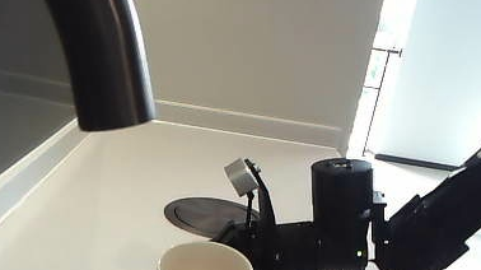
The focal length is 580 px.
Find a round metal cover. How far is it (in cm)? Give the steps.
Position in the image: (201, 217)
Edges: (167, 217), (244, 217)
Size in pixels = 244 - 167 = 77 px
True size ~ 12.4 cm
Depth = focal length * true size / size in pixels = 580 * 12.4 / 77 = 93.4 cm
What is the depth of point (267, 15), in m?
1.31
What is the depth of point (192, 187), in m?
0.99
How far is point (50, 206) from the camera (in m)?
0.85
